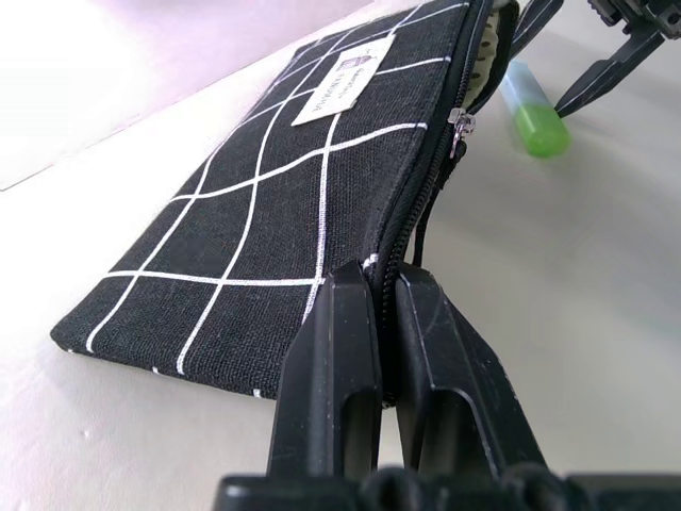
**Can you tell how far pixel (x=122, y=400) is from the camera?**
Looks like 13.4 cm.

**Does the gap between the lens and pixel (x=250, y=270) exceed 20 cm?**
no

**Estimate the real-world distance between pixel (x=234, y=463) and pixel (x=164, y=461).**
I get 2.1 cm.

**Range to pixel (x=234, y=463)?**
Its depth is about 12.6 cm.

